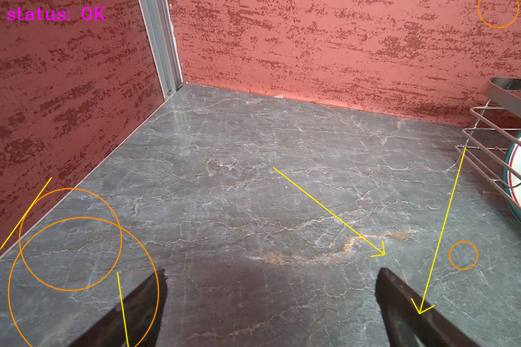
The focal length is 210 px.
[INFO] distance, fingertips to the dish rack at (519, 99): 0.305m
